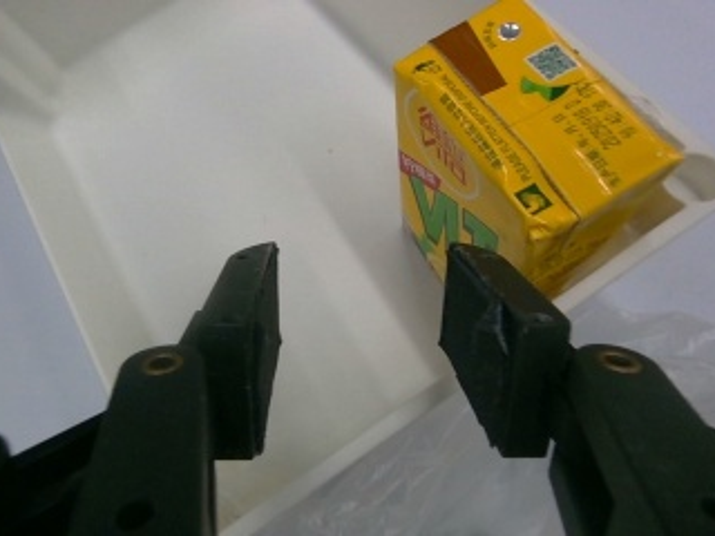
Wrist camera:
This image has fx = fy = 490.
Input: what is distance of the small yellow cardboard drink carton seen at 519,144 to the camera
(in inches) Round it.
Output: About 5in
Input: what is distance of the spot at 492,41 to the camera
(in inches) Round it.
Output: About 5in
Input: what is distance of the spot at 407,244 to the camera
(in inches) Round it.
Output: About 9in
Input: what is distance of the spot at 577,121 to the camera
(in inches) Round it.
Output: About 5in
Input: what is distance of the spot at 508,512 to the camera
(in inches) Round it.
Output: About 7in
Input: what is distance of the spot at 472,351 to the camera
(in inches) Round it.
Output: About 4in
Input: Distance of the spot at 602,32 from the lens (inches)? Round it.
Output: About 10in
